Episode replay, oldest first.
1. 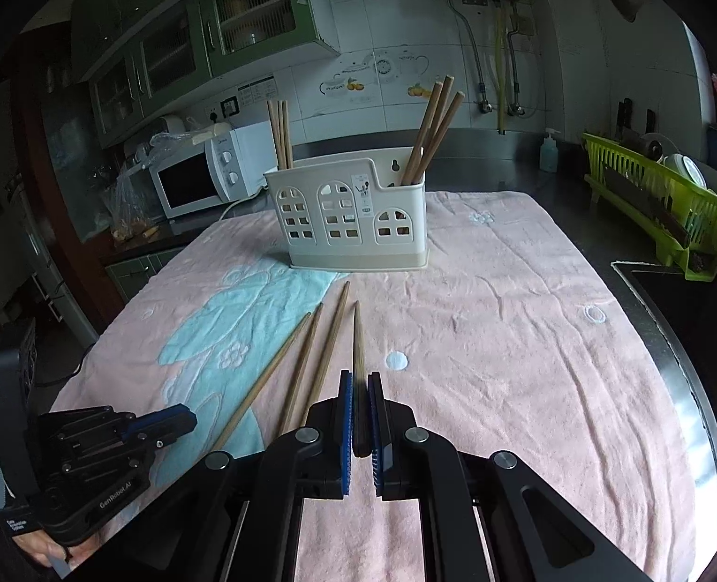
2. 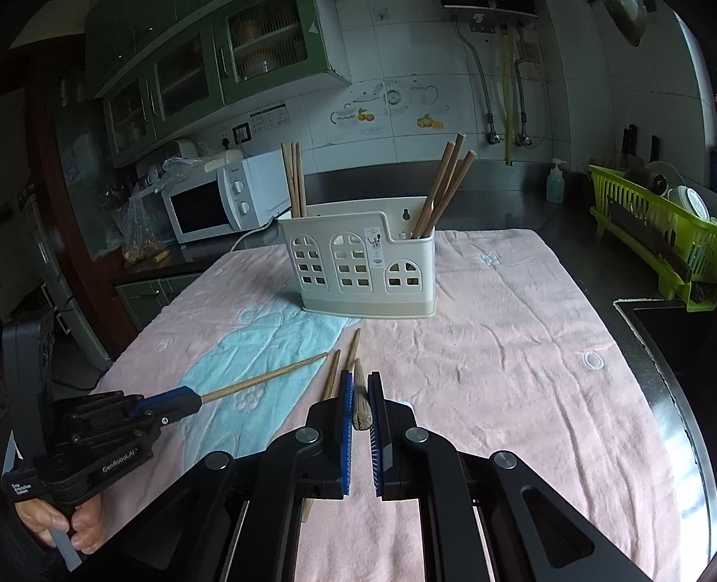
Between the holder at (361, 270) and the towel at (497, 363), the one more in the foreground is the towel.
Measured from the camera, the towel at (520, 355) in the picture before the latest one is 8.9 inches away.
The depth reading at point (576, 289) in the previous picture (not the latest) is 10.9 inches.
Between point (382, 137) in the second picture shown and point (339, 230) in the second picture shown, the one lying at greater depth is point (382, 137) in the second picture shown.
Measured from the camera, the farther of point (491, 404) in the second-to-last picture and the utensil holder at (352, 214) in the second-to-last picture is the utensil holder at (352, 214) in the second-to-last picture.
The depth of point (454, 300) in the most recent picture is 15.4 inches.
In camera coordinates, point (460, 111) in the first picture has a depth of 35.7 inches.
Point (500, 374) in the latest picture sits 10.3 inches from the camera.
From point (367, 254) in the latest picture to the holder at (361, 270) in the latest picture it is 0.9 inches.
